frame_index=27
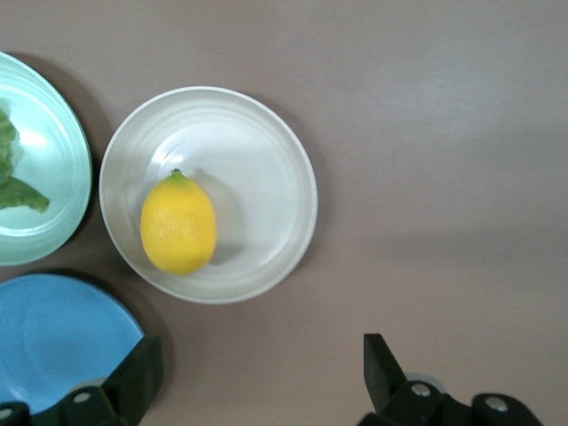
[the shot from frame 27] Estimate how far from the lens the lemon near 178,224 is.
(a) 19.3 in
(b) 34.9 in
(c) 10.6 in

(c)

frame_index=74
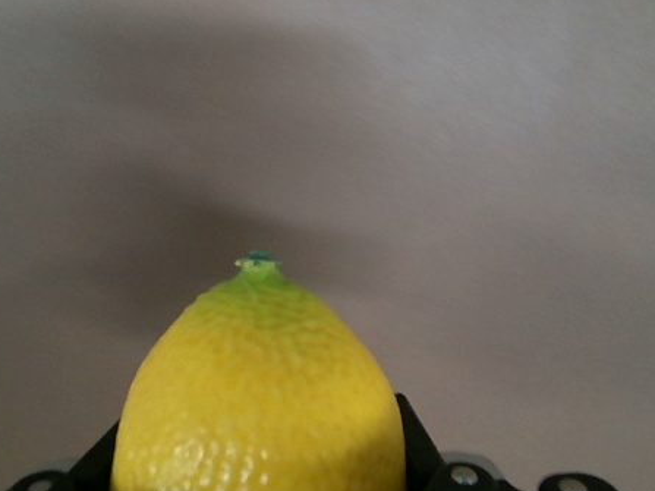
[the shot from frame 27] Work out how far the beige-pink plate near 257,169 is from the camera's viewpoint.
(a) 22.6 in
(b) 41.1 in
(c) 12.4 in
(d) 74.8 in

(c)

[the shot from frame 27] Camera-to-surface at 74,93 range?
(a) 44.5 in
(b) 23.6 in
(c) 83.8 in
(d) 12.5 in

(d)

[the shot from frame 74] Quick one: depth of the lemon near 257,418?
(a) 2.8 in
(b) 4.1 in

(b)

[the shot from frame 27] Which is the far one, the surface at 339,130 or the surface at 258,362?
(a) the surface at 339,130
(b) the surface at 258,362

(b)

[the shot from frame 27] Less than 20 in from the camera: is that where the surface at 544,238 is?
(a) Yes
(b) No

(a)

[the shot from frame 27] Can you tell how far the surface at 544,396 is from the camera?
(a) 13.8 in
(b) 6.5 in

(a)

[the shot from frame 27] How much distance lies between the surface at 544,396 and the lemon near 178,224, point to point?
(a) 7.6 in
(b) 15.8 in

(b)

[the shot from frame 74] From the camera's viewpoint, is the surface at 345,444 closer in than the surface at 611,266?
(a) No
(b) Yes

(b)

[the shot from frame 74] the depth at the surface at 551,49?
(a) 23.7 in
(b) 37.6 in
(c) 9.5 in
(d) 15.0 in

(c)

